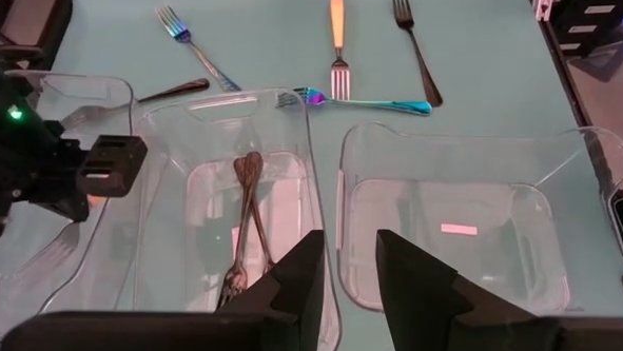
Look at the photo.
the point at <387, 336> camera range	34 cm
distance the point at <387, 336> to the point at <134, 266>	29 cm
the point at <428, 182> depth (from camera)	41 cm
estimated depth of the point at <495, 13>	52 cm
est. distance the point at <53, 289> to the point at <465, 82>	57 cm
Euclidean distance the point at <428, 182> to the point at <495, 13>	31 cm
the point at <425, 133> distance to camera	44 cm
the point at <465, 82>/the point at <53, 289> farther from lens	the point at <465, 82>
